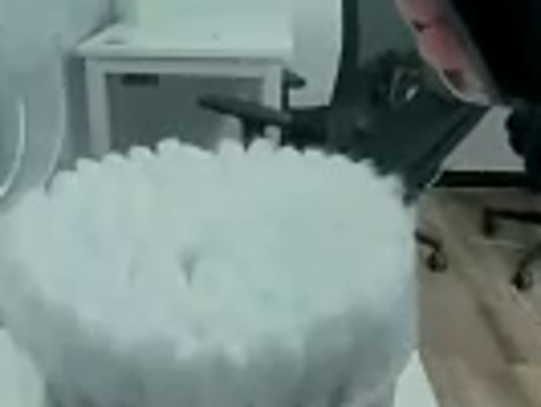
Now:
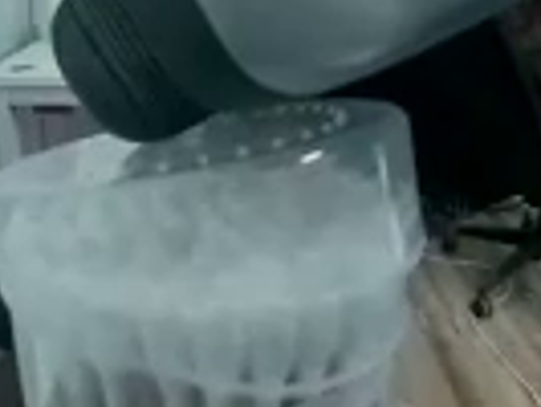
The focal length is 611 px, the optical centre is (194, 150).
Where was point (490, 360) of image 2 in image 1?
[532, 324]
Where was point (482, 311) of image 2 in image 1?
[522, 283]
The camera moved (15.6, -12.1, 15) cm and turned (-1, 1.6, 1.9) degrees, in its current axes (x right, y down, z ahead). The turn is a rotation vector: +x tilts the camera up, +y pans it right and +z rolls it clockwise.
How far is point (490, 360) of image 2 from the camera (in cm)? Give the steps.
Match in image 1: (532, 324)
Lens distortion: too large to triangulate
Depth ~ 150.0 cm
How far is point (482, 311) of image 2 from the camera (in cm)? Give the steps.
Match in image 1: (522, 283)
Lens distortion: too large to triangulate
Depth ~ 168.6 cm
